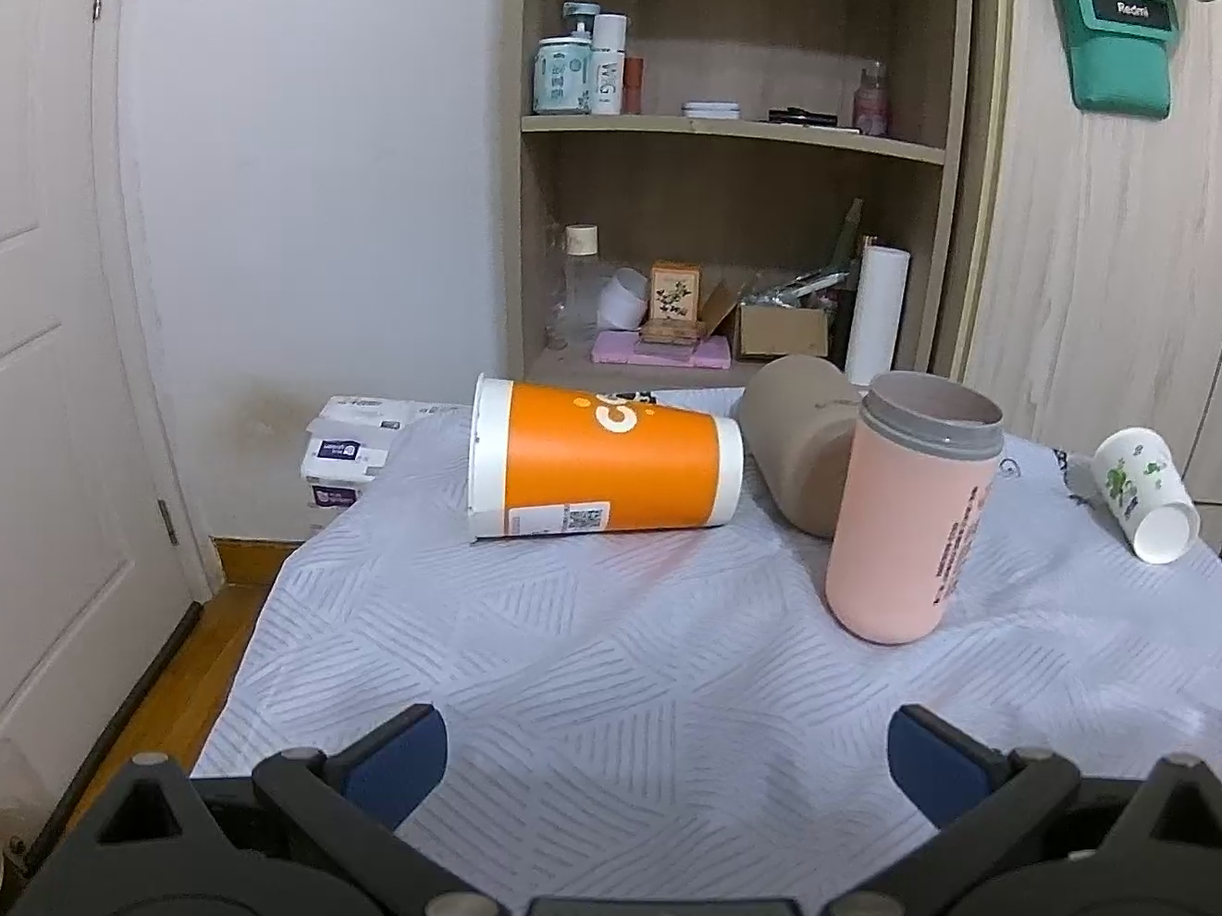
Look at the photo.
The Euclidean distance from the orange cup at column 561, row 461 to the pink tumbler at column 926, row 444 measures 16.6 centimetres.
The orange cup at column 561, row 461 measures 6.7 centimetres across.
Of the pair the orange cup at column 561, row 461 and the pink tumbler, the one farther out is the orange cup.
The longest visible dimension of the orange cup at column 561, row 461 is 13.4 centimetres.
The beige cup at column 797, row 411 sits 35.7 centimetres from the camera.
